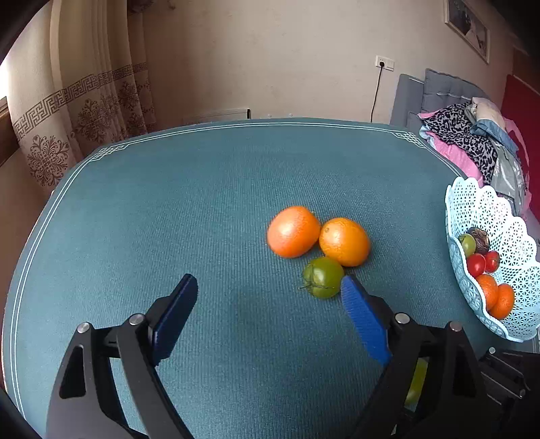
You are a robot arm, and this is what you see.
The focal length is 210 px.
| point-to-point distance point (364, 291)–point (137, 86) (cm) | 128 |
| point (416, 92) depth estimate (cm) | 102 |
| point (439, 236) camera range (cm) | 18 |
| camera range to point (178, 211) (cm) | 20 |
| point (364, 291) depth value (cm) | 9 |
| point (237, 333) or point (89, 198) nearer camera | point (237, 333) |
